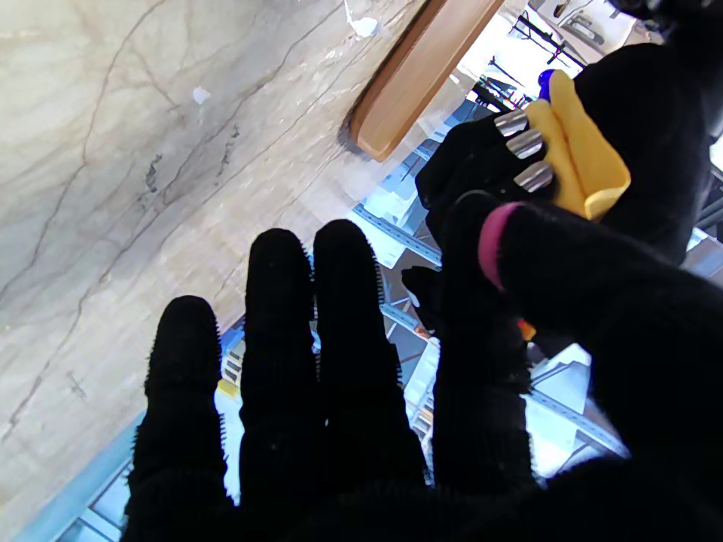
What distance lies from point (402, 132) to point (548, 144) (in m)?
0.445

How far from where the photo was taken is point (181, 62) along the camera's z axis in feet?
0.541

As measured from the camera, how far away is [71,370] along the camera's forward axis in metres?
0.259

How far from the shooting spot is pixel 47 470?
0.338 m

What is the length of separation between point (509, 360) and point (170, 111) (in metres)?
0.169

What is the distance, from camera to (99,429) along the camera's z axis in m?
0.378

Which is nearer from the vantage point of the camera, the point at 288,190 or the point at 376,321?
the point at 376,321

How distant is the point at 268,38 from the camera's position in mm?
202

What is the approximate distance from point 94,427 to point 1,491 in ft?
0.256

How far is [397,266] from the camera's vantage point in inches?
26.57

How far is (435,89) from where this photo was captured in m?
0.559

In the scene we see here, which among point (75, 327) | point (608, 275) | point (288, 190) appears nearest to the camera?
point (608, 275)

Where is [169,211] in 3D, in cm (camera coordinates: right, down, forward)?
(-10.8, -3.3, 23.2)

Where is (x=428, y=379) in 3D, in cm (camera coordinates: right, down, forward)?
(9.3, 14.9, 56.8)

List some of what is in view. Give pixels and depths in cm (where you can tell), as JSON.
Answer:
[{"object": "pink cord", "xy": [491, 245]}, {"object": "cloth", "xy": [580, 154], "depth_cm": 13.8}]

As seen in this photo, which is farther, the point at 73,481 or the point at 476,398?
the point at 73,481

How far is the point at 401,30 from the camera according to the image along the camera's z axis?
0.343 meters

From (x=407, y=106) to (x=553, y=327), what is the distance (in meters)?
0.492
